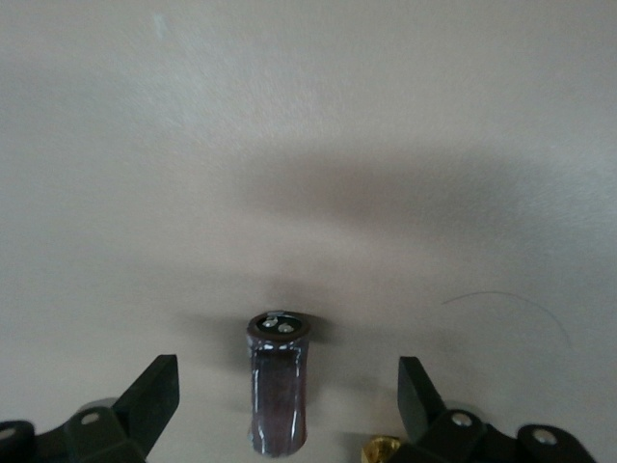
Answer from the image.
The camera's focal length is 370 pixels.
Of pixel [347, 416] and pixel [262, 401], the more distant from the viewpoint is pixel [347, 416].
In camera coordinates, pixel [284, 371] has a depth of seventeen centimetres.
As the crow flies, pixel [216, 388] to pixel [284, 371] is five centimetres.
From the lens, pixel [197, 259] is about eighteen centimetres away.
